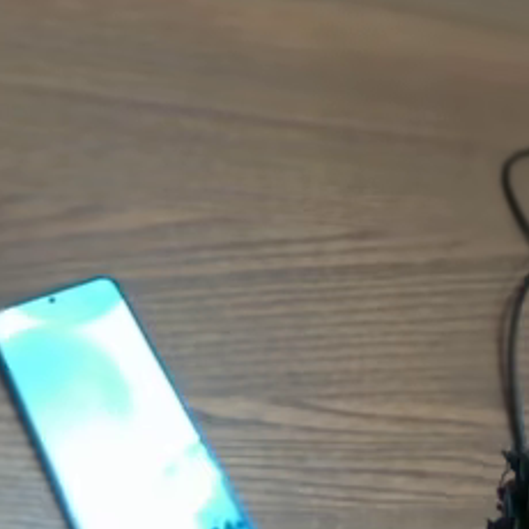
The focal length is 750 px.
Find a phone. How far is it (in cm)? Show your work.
Pixel: (155, 511)
Endpoints: (49, 476), (185, 408)
Size in the image = √((185 - 49)² + (476 - 408)²) = 152 px
Actual size ≈ 7.4 cm
Depth = focal length · actual size / size in the image = 750 · 7.4 / 152 = 36.5 cm
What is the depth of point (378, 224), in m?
0.50
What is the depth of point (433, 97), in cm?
59.5
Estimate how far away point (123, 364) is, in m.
0.38
